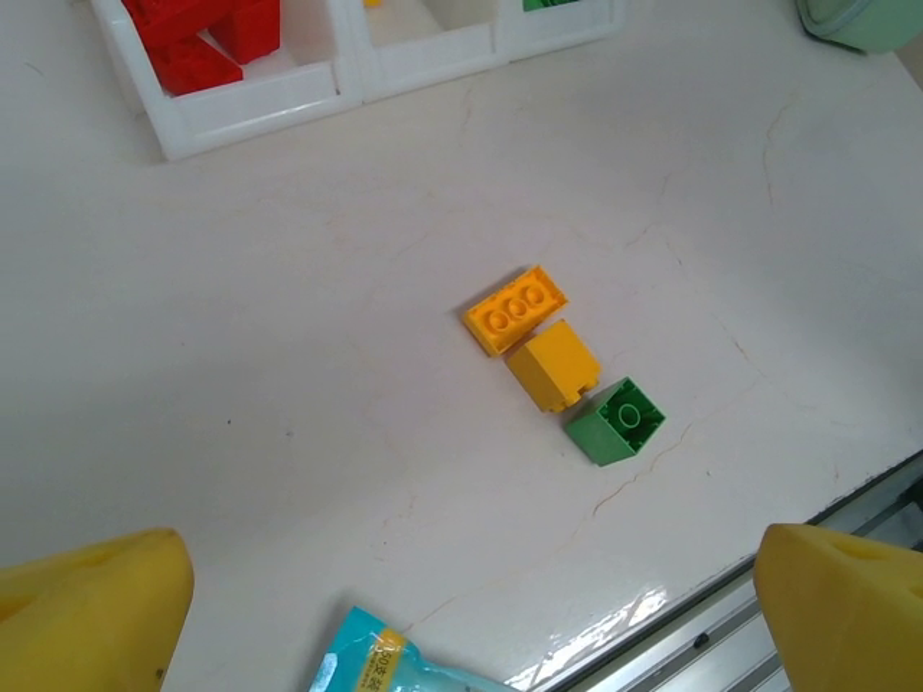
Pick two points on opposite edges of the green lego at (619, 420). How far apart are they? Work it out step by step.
Physical size ≈ 4.6 cm
Edges: (587, 453), (645, 395)
Size in pixels = √((645 - 587)² + (453 - 395)²) = 82 px
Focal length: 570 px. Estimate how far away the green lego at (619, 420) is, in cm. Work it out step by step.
Depth = focal length × physical size / size in pixels = 570 × 4.6 / 82 = 32.0 cm
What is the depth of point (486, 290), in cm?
35.4
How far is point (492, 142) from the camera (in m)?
0.401
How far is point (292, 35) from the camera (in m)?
0.361
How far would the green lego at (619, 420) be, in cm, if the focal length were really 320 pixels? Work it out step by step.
Depth = focal length × physical size / size in pixels = 320 × 4.6 / 82 = 18.0 cm
